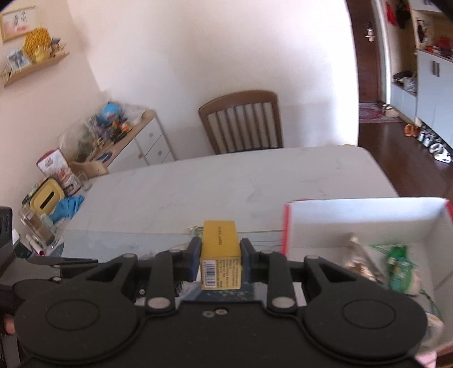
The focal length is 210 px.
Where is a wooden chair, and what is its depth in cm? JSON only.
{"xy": [243, 121], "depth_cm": 116.9}
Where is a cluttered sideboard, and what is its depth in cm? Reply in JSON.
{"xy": [113, 141], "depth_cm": 105.9}
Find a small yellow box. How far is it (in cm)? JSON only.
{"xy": [220, 254], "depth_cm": 12.7}
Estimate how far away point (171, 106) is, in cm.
122.2
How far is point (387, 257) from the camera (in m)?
0.259
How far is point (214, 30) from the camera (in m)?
0.873
